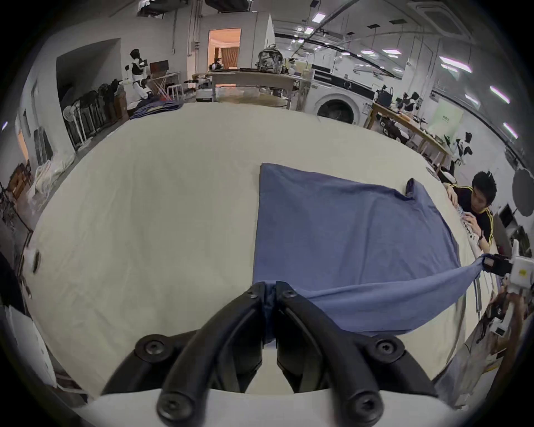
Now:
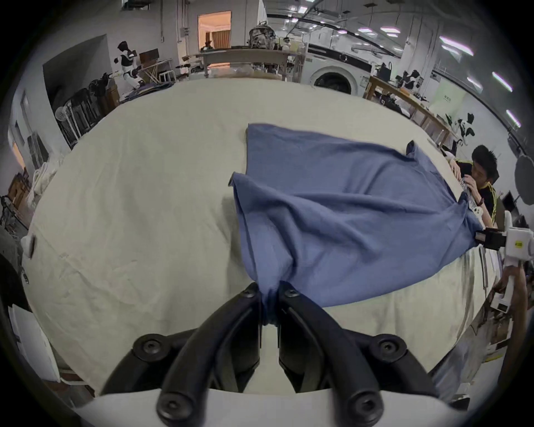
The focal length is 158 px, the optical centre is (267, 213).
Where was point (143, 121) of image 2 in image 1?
[152, 147]
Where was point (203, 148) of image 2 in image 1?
[216, 193]
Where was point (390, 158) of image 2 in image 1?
[390, 199]
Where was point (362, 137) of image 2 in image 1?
[365, 178]
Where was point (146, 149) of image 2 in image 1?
[158, 184]
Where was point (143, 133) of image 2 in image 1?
[153, 163]
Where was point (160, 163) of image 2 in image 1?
[173, 204]
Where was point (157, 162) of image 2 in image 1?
[170, 203]
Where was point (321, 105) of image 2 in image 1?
[327, 141]
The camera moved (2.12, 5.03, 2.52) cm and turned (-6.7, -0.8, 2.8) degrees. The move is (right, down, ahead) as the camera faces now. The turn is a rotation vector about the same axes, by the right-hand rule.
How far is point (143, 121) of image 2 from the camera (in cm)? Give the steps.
Match in image 1: (152, 147)
Lens distortion: too large to triangulate
Depth ~ 31.2 cm
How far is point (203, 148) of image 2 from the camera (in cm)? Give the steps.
Match in image 1: (216, 193)
Lens distortion: too large to triangulate
Depth ~ 25.4 cm
